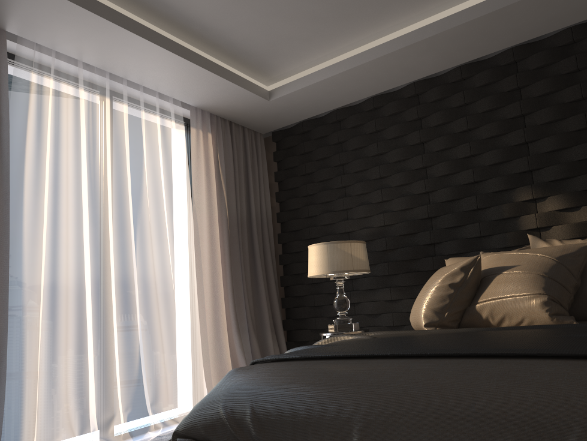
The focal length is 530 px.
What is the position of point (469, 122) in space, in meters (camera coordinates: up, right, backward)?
(0.72, 1.29, -3.76)

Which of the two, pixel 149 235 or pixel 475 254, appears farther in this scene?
pixel 149 235

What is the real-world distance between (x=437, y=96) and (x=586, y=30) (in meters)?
1.11

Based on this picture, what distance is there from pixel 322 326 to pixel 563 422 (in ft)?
11.0

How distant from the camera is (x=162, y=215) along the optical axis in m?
4.04

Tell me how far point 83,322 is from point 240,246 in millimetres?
1573

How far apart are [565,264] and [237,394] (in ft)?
5.37

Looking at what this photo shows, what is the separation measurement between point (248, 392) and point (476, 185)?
2433mm

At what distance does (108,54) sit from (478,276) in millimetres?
2693

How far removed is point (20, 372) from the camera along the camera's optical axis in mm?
3050

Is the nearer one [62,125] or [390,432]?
[390,432]

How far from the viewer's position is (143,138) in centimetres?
398

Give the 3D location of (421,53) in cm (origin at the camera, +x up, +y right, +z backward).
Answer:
(118, 90, -365)

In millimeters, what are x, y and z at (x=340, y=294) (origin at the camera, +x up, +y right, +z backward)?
(-540, 345, -3826)

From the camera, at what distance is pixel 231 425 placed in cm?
200

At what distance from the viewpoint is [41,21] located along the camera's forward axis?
3.14 meters

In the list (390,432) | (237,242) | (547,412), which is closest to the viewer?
(547,412)

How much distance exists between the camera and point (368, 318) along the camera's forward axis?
14.0 feet

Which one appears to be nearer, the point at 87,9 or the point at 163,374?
the point at 87,9

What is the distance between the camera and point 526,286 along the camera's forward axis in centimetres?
241

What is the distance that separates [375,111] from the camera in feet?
14.4

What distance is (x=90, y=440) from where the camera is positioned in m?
3.30

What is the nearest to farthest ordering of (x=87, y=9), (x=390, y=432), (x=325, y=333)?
1. (x=390, y=432)
2. (x=87, y=9)
3. (x=325, y=333)
